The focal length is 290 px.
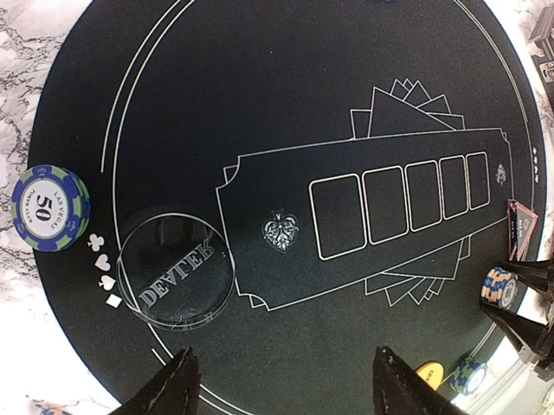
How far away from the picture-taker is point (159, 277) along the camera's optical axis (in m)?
0.135

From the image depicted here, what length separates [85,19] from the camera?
0.361ft

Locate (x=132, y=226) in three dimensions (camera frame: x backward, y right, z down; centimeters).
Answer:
(-13.3, -7.5, 0.7)

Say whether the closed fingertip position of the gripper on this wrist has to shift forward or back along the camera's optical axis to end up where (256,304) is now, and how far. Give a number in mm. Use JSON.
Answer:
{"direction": "forward", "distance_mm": 65}

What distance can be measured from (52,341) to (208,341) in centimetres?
9.7

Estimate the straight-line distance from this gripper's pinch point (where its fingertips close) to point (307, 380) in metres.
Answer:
0.102

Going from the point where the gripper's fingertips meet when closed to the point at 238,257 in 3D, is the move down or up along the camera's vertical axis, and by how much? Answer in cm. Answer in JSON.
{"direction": "up", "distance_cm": 3.0}

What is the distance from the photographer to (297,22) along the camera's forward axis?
148 millimetres

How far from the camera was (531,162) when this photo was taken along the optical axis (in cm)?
24.3

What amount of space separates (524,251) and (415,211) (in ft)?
0.656

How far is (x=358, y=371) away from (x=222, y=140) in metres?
0.180

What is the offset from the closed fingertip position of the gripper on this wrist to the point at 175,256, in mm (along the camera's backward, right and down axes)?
(-45, -54, -32)

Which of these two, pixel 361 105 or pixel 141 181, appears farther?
pixel 361 105

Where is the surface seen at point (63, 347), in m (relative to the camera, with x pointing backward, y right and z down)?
(-0.126, -0.128, 0.078)

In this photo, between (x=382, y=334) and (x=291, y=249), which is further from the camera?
(x=382, y=334)

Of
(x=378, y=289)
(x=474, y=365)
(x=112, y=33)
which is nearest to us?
(x=112, y=33)

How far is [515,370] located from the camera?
30.0cm

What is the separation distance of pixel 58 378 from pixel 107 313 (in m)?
0.067

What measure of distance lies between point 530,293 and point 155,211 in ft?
1.386

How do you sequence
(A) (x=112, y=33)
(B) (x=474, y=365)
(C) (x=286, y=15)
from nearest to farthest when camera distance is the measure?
(A) (x=112, y=33) → (C) (x=286, y=15) → (B) (x=474, y=365)

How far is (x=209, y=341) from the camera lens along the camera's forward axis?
0.151 meters

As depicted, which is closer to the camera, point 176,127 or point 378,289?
point 176,127

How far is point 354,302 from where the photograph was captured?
17.8 centimetres

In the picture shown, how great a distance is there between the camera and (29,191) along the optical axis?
99 mm

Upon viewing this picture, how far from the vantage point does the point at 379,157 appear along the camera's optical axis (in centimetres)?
17.3

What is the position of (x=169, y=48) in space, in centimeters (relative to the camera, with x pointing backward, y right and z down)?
(-12.8, -5.9, -8.6)

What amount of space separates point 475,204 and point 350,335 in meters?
0.150
